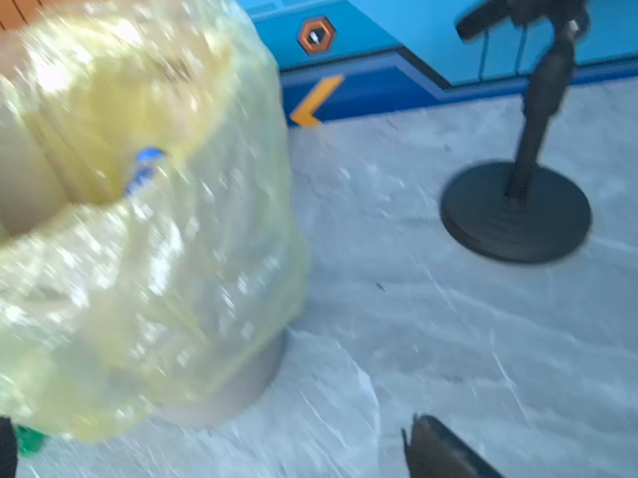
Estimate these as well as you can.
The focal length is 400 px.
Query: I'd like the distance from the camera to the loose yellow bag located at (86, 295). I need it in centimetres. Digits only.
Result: 13.5
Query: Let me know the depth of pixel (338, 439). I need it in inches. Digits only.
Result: 12.9
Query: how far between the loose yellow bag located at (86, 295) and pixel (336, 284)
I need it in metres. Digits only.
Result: 0.294
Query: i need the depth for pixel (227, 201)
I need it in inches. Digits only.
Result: 6.1
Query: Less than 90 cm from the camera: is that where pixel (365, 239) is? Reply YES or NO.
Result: YES
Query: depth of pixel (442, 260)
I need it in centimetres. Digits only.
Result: 41.9
